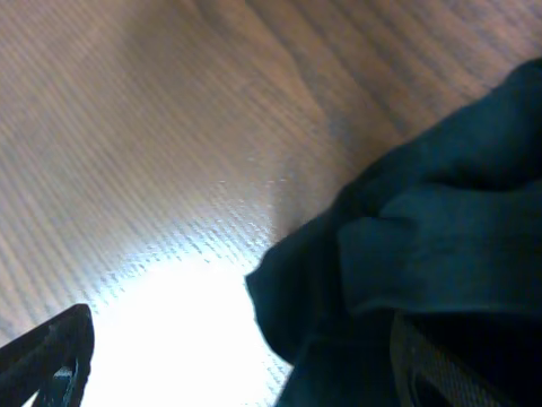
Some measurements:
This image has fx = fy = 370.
What is the depth value of point (518, 62)?
[a] 105 millimeters
[b] 152 millimeters
Answer: b
is point (507, 269) more distant from the lens than point (216, 227)
[a] Yes
[b] No
Answer: b
What distance is point (151, 133) from the camera at?
[a] 265 millimeters
[b] 177 millimeters
Answer: b
Point (475, 46) or point (499, 179), farther from camera?
[a] point (475, 46)
[b] point (499, 179)
Answer: a
Range to point (524, 138)?
[a] 126 millimeters
[b] 75 millimeters
[c] 212 millimeters
[d] 45 millimeters
Answer: a
